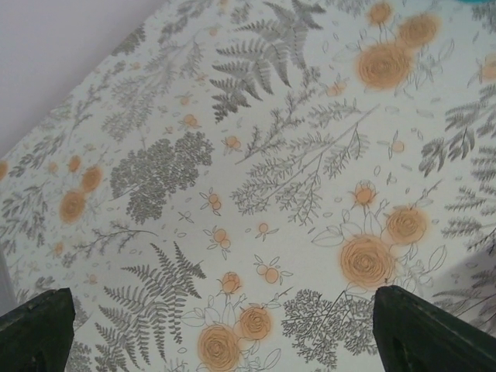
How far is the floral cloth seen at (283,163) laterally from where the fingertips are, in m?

0.058 m right

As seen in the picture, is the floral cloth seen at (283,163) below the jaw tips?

no

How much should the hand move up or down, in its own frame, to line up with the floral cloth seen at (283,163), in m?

0.042 m down

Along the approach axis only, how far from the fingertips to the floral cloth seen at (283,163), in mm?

220 mm

